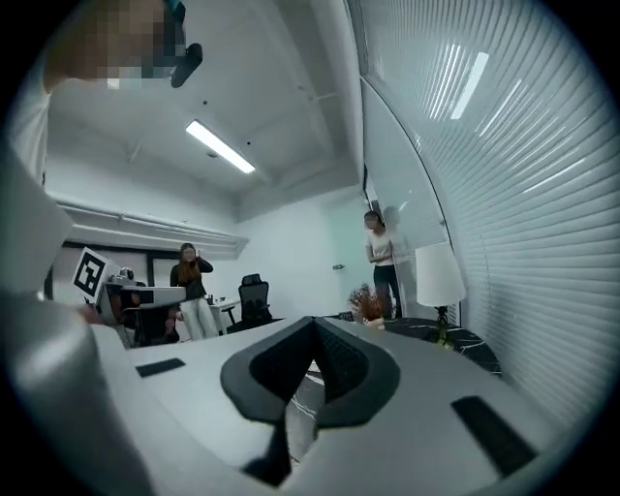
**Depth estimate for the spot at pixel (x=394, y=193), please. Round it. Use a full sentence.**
Seen from the camera, the spot at pixel (x=394, y=193) lies at a depth of 108cm.

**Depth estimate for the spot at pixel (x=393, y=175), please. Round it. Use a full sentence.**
Seen from the camera, the spot at pixel (x=393, y=175) lies at a depth of 99cm.

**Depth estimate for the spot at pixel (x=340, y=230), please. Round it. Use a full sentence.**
Seen from the camera, the spot at pixel (x=340, y=230) lies at a depth of 273cm.

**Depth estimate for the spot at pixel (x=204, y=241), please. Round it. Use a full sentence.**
Seen from the camera, the spot at pixel (x=204, y=241) lies at a depth of 265cm.

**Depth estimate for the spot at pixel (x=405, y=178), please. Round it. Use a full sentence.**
Seen from the camera, the spot at pixel (x=405, y=178) lies at a depth of 81cm.

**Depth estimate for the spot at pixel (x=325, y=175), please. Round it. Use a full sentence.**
Seen from the camera, the spot at pixel (x=325, y=175) lies at a depth of 298cm.

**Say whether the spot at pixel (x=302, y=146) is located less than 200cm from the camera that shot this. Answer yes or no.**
no

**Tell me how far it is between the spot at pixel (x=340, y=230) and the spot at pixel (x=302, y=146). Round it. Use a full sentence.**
The actual distance between the spot at pixel (x=340, y=230) and the spot at pixel (x=302, y=146) is close to 191cm.

